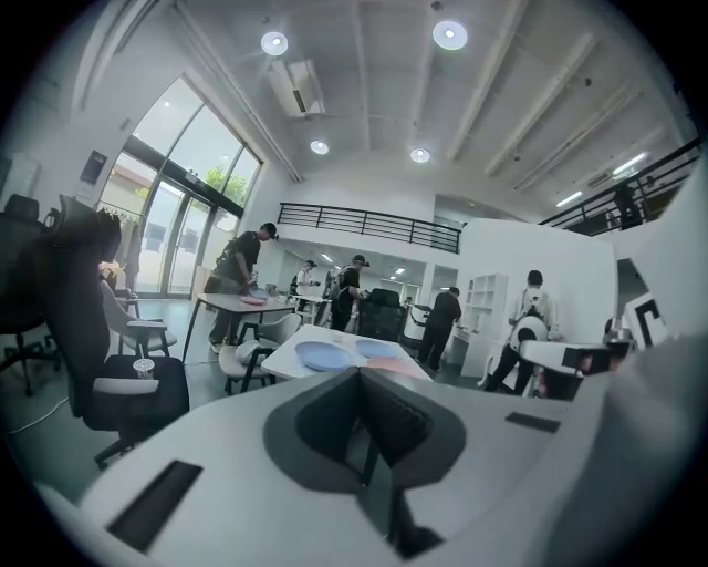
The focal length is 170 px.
Question: The blue plate at [321, 354] or point [433, 366], which one's closer? Use a full sentence.
Answer: In the comparison between point [433, 366] and the blue plate at [321, 354], the closer to the camera is the blue plate at [321, 354].

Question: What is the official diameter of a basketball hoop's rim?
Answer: 18 inches (about 46 cm)

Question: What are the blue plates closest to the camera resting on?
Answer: The closest blue plates are on a white table.

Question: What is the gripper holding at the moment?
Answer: Nothing

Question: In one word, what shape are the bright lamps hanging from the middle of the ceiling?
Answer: Round

Question: Tell me how far into the scene point [436, 155] sits, measured from the camera. Answer in feet. Use a full sentence.
Answer: The estimated depth of point [436, 155] from the camera is 14.6 feet.

Question: If I'm looking through this camera, how far away is point [243, 160]? Answer in feet. Use a full sentence.
Answer: The camera sees point [243, 160] at a depth of 11.6 feet.

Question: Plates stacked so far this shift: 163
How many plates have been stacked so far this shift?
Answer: 163 plates

